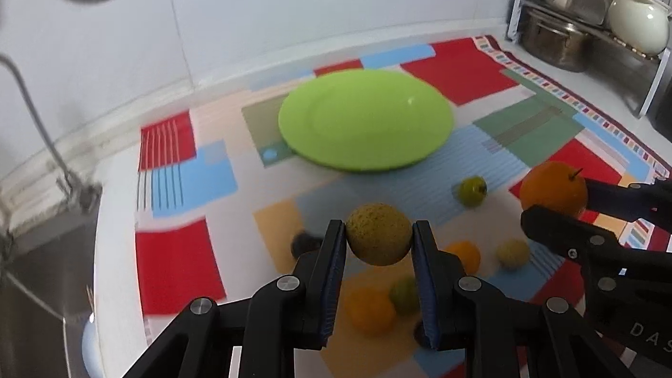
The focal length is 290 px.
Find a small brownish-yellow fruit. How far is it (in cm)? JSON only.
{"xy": [377, 229], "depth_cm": 10.7}
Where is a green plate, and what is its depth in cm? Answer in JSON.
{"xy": [356, 119], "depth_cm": 37.2}
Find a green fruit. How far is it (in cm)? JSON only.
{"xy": [404, 294], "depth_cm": 18.9}
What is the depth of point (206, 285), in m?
0.198
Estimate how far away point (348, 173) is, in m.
0.306
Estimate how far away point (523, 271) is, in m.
0.222
